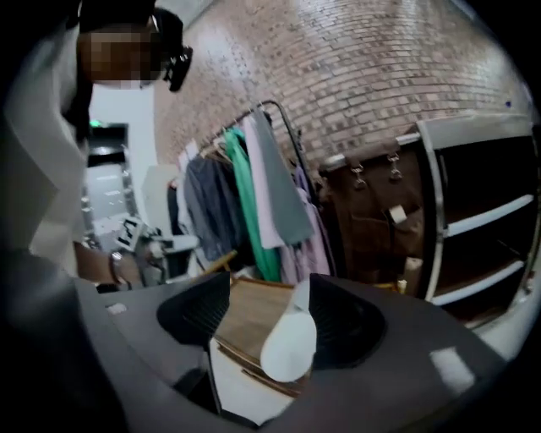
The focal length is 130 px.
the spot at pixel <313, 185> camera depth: 56.1 cm
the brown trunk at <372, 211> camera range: 31.2 cm
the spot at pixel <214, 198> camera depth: 74.8 cm
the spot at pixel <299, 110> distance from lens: 68.6 cm
